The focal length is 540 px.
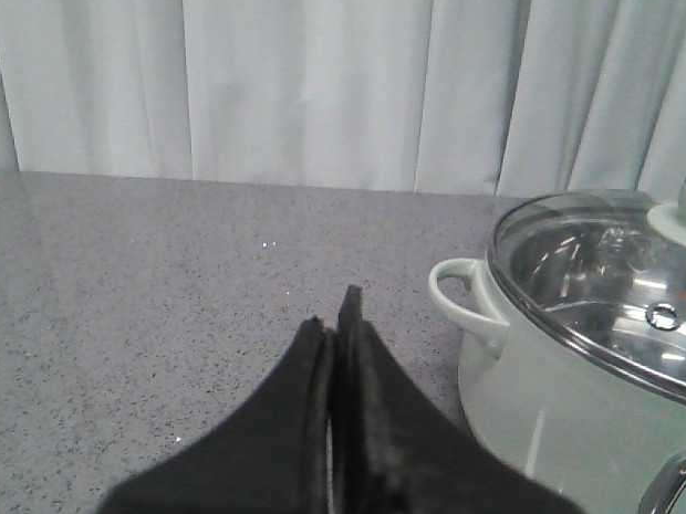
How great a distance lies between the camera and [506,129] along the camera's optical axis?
2.382 ft

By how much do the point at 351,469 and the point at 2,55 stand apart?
2.675 feet

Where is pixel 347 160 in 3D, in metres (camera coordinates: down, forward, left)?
(-0.137, 0.767, -0.007)

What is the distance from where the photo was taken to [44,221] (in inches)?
26.03

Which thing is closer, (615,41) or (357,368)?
(357,368)

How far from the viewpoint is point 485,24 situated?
661 mm

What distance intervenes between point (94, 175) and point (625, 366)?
0.754 meters

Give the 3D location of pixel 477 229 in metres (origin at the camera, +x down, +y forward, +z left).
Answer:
(-0.035, 0.683, -0.169)

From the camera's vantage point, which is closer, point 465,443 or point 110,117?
point 465,443

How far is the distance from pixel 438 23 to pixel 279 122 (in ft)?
0.798

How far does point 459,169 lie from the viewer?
0.756m

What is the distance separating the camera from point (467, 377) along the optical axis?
1.189ft

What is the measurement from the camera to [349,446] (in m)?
0.097

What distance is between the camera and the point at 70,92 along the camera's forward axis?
0.726m

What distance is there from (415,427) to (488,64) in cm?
68.7

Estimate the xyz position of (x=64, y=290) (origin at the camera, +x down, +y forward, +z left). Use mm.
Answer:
(32, 535, 271)

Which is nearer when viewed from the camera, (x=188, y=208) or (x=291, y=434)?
(x=291, y=434)

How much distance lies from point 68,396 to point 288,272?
0.779 ft

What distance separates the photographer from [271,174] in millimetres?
783

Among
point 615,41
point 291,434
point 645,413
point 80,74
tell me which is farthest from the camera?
point 80,74

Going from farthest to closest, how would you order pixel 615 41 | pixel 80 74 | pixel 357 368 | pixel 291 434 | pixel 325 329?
1. pixel 80 74
2. pixel 615 41
3. pixel 325 329
4. pixel 357 368
5. pixel 291 434

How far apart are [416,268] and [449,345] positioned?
13.2 centimetres

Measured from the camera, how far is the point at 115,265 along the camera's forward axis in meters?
0.577
